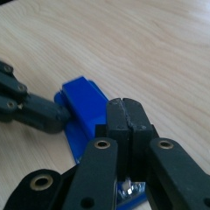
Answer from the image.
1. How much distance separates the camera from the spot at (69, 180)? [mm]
approx. 62 mm
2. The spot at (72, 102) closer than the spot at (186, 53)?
yes
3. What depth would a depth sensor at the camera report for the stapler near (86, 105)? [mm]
approx. 164 mm
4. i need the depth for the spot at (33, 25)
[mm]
approx. 331 mm
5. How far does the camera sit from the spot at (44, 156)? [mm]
approx. 175 mm
